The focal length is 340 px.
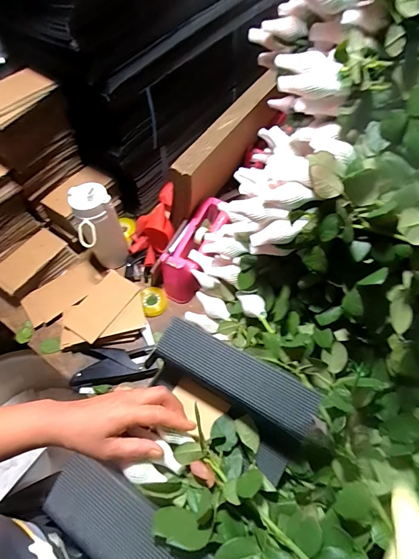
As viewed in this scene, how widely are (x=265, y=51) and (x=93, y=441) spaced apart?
2.130 feet

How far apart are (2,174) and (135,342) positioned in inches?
15.11

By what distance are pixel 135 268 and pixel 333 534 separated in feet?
1.791

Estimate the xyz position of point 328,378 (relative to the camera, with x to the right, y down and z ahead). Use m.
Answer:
(0.172, 0.144, 0.501)

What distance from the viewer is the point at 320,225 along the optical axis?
416 millimetres

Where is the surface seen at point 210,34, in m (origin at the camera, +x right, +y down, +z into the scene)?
(0.002, -0.472, 0.662)

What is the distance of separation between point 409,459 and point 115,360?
47.1 cm

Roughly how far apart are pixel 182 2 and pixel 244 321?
55.4cm

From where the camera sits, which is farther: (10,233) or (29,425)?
(10,233)

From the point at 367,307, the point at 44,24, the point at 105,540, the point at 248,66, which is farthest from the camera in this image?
the point at 248,66

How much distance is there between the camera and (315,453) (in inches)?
17.95

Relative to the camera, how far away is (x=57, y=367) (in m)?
0.648

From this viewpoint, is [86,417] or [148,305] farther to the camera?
[148,305]

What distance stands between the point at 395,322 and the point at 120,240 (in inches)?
20.00

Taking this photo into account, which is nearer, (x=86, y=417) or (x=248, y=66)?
(x=86, y=417)

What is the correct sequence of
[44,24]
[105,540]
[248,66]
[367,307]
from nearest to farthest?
[105,540] < [367,307] < [44,24] < [248,66]

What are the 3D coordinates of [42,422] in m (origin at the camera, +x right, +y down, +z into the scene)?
(-0.192, 0.164, 0.397)

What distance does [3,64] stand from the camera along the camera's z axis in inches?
26.97

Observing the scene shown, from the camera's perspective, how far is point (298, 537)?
0.362 metres

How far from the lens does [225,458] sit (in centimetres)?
42.6

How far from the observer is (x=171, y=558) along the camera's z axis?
34.6 centimetres

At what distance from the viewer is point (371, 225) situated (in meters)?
0.399

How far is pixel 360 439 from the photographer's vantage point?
426 mm
